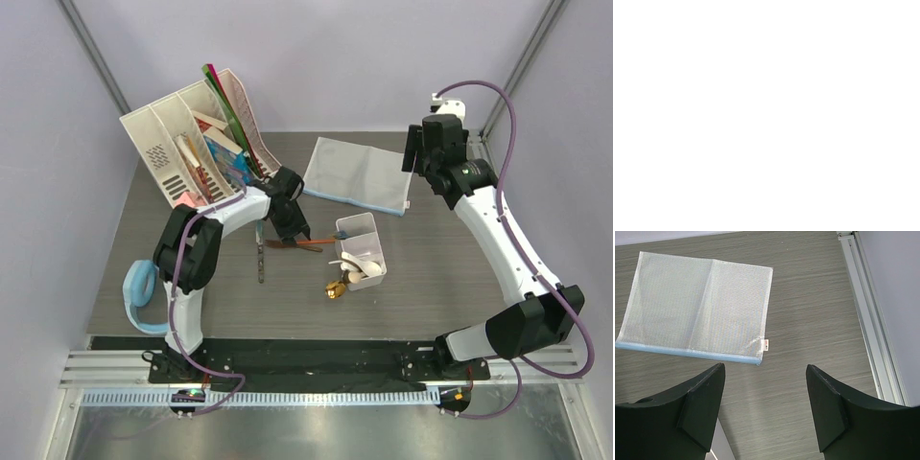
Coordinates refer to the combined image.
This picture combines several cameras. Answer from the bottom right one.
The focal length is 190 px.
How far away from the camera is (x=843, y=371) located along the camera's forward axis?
42.7 centimetres

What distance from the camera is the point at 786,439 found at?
0.398 metres

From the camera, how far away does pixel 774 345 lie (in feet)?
1.408

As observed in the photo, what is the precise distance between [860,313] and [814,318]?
12.1 centimetres

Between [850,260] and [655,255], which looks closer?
[655,255]

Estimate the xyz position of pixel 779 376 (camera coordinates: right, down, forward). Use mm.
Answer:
(26, 69, 418)

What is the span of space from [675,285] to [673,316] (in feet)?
0.256

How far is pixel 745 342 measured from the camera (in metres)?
0.424

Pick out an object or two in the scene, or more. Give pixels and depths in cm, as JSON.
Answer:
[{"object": "metal rail", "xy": [872, 326], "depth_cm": 46.1}]

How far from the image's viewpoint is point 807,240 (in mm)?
477

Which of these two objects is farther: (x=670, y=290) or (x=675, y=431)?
(x=670, y=290)

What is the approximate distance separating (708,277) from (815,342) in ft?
0.979

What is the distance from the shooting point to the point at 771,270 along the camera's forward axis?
0.457 metres

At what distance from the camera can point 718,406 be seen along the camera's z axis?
0.435 ft

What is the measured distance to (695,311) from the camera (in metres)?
0.431

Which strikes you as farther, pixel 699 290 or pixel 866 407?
pixel 699 290

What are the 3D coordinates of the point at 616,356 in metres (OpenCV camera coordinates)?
(-0.336, 0.024, 0.408)

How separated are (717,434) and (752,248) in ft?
1.421
